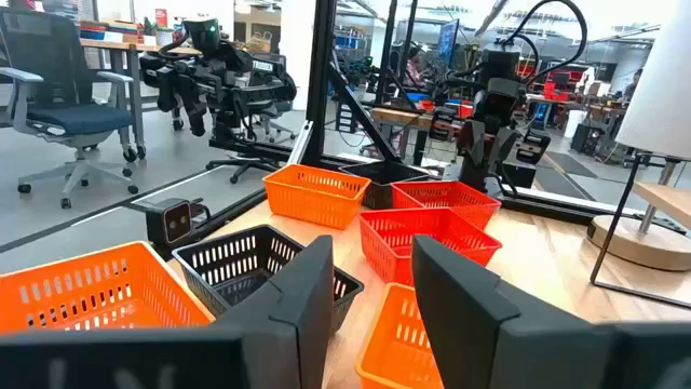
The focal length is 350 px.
In this photo, of the surface at column 679, row 332 and the surface at column 215, row 227, the more distant one is the surface at column 215, row 227.
The surface at column 485, row 294 appears at a camera distance of 6.8 centimetres.
In terms of distance to the camera, between the surface at column 452, row 374 and the surface at column 374, row 362 the larger belongs to the surface at column 374, row 362.
The surface at column 560, row 94 lies at roughly 413.1 centimetres from the camera.
